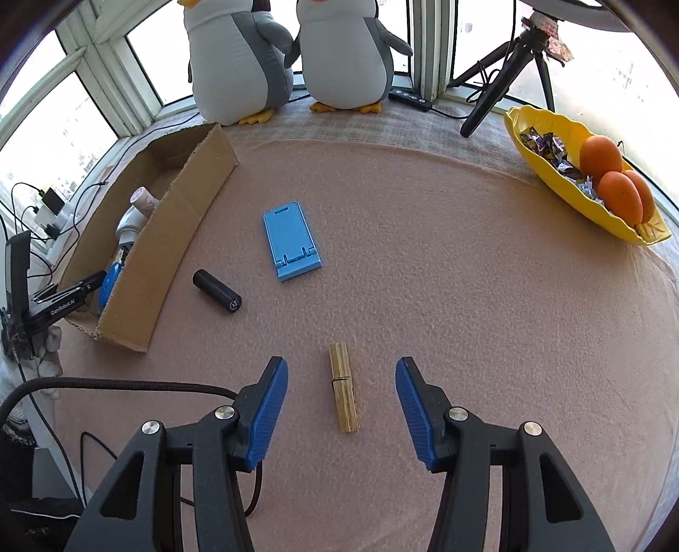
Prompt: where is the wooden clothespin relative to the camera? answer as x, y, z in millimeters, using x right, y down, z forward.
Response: 2, 58, 160

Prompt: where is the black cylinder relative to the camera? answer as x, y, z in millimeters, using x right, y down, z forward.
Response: -99, -3, 196

